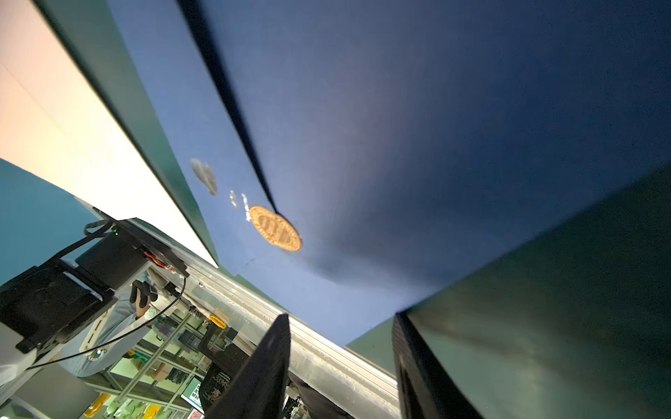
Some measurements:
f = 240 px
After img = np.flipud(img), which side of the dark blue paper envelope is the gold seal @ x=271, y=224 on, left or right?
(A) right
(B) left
B
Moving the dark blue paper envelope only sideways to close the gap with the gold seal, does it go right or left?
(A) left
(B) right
A
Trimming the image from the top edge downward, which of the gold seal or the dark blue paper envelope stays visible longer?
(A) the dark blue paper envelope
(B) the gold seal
B
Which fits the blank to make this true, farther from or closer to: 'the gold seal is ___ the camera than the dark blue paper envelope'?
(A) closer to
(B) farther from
B
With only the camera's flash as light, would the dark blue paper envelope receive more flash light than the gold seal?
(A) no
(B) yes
B
